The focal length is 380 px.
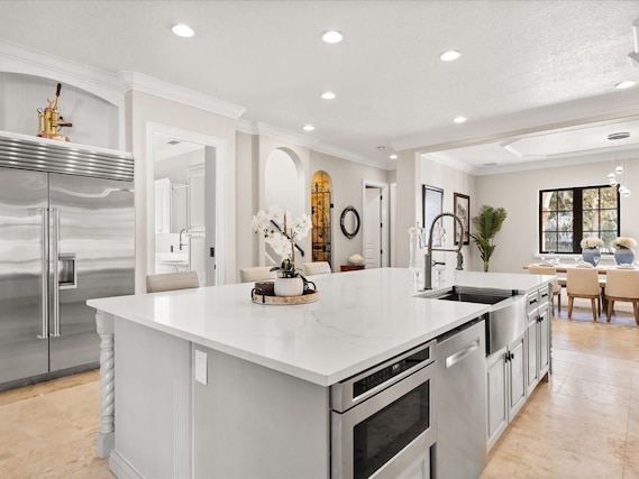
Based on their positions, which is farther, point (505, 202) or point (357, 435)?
point (505, 202)

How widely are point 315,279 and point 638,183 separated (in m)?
7.07

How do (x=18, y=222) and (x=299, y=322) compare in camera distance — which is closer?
(x=299, y=322)

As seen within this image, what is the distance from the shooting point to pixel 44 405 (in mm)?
2812

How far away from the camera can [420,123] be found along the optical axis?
529cm

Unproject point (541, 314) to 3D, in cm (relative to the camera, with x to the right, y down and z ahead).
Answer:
(171, 58, 294)

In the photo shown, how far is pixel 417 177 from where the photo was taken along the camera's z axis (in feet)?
20.5

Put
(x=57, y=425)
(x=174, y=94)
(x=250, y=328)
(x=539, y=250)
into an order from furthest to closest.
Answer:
(x=539, y=250) → (x=174, y=94) → (x=57, y=425) → (x=250, y=328)

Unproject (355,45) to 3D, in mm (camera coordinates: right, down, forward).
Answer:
(291, -1567, 3089)

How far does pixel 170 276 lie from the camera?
8.60 ft

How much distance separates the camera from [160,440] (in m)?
1.64

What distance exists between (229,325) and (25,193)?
2.66 meters

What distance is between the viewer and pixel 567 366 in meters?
3.57

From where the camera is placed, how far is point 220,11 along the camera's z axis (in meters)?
2.65

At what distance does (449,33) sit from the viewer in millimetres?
2902

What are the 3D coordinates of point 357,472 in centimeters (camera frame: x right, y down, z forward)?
(11, 67, 110)

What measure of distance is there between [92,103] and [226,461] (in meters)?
3.92

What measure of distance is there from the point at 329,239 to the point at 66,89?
4.38m

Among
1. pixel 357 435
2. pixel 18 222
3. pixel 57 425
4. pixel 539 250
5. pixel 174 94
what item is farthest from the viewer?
pixel 539 250

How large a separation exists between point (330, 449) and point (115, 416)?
1.53 meters

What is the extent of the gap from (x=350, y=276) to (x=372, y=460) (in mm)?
2230

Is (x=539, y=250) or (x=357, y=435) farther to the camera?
(x=539, y=250)

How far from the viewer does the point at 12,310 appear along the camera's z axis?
305 centimetres
